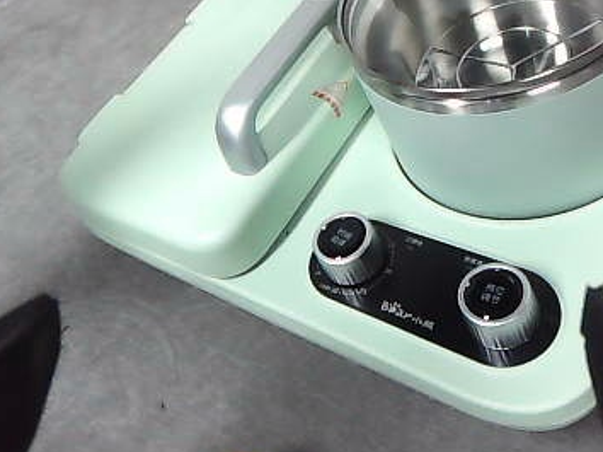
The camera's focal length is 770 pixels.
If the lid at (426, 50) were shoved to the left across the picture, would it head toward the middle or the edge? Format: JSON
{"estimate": "the middle"}
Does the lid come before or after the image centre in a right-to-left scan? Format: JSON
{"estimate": "before"}
